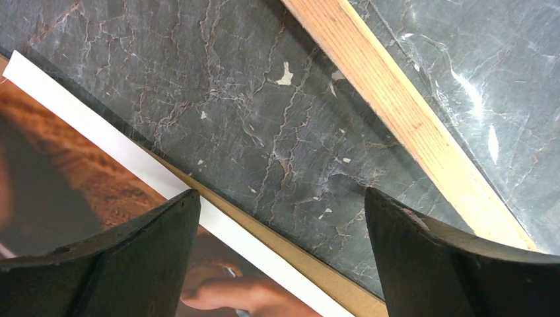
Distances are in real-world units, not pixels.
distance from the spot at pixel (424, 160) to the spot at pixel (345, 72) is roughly 5.2 centimetres
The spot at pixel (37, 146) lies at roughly 15.5 centimetres from the camera.
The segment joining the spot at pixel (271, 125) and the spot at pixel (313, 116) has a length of 2.1 centimetres.
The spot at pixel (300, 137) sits 14.6 centimetres from the camera.
